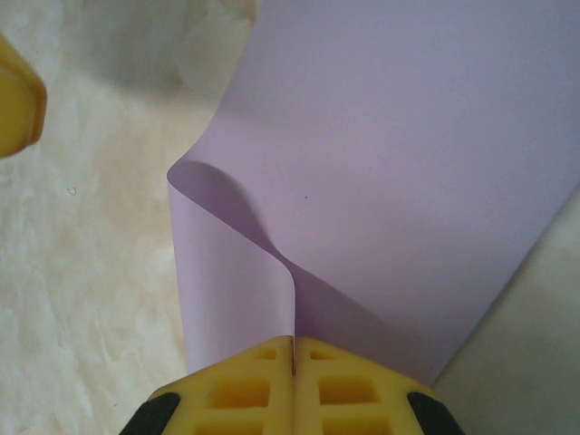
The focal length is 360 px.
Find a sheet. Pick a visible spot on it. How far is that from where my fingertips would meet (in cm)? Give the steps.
Where the fingertips would meet: at (292, 356), depth: about 9.3 cm
Sheet: at (408, 164), depth: about 8.7 cm
Forward = object depth - fingertip depth = 8.7 - 9.3 = -0.6 cm
Right of the fingertips: about 2.8 cm
Down from the fingertips: about -4.9 cm
Straight-line distance = sqrt(forward^2 + right^2 + down^2) = sqrt((-0.6)^2 + 2.8^2 + (-4.9)^2) = 5.7 cm
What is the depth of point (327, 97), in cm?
10.0
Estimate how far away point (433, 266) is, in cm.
8.1
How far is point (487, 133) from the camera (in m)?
0.08
